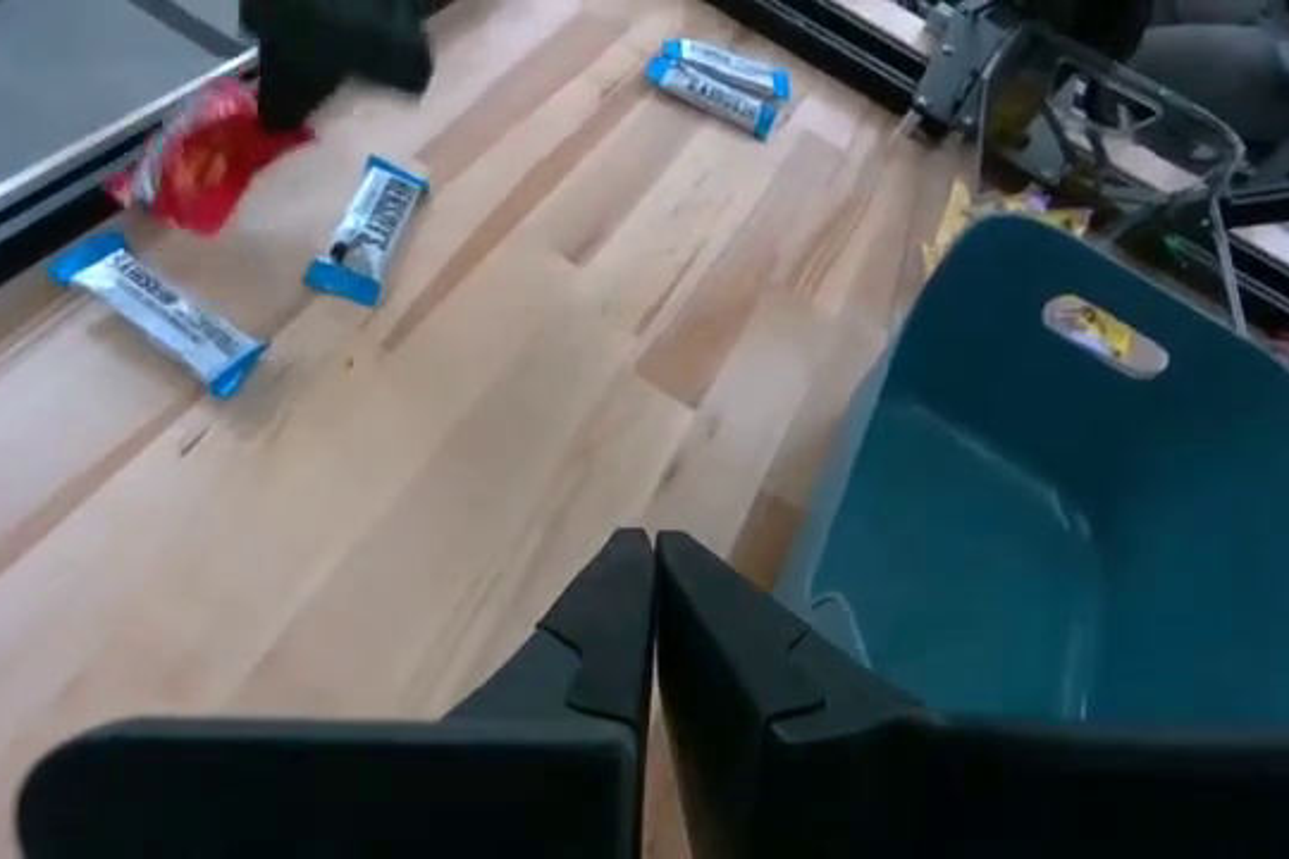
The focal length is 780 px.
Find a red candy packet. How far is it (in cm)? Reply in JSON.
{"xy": [213, 146], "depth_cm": 33.5}
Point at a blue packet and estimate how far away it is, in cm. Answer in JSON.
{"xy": [96, 266], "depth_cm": 31.3}
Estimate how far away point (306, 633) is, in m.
0.280
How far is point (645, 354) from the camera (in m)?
0.398
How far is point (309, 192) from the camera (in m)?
0.390
